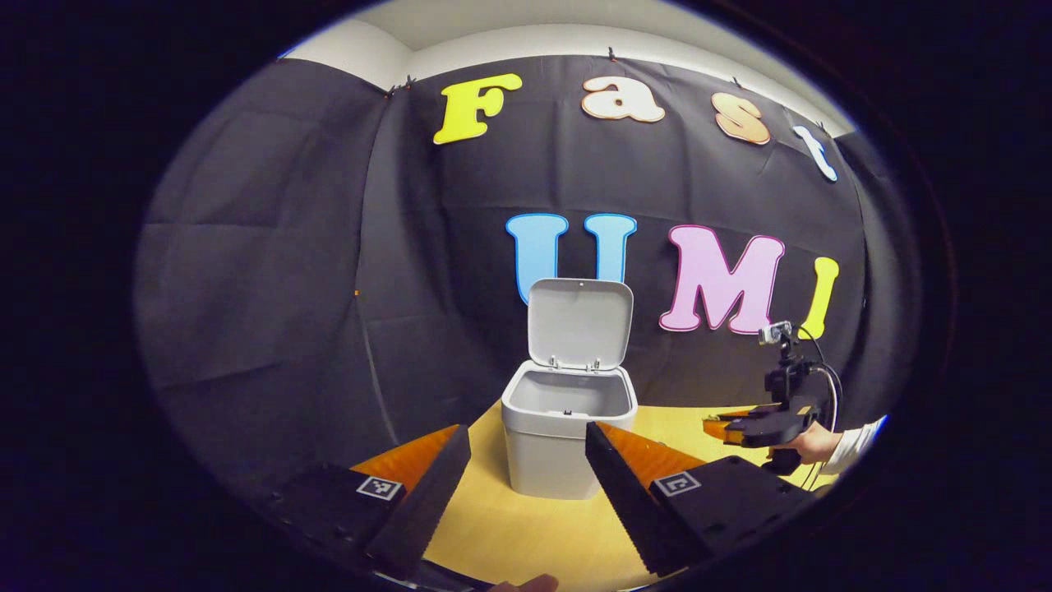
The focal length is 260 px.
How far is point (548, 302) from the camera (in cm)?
50.1
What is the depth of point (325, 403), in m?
0.585
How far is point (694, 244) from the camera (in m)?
0.567
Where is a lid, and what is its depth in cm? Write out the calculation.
Position in the image: (579, 313)
Opposite edges: (527, 319), (630, 327)
Apparent size = sqrt((630 - 527)^2 + (327 - 319)^2) = 103 px
True size ≈ 20.4 cm
Depth = focal length * true size / apparent size = 260 * 20.4 / 103 = 51.5 cm
